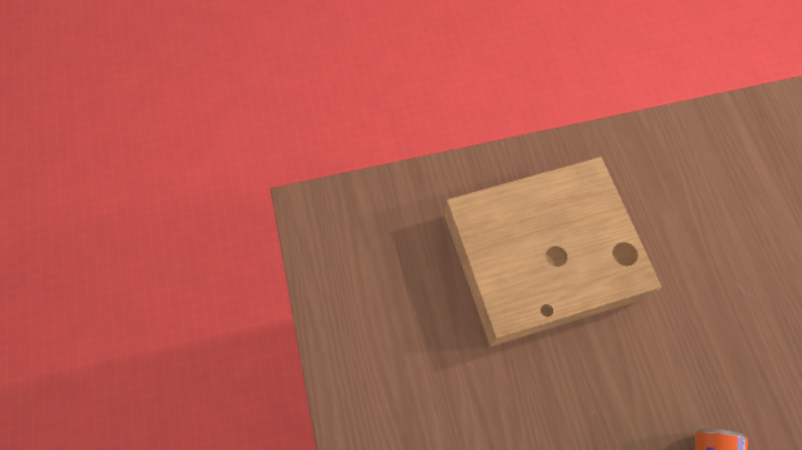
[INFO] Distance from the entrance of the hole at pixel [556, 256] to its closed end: 12 mm
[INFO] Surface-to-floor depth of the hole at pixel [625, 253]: 16 mm
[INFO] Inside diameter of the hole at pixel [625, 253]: 31 mm
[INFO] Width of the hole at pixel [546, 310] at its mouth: 15 mm
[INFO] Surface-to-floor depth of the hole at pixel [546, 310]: 13 mm
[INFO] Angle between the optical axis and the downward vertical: 22 deg
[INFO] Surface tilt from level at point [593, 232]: 0 deg
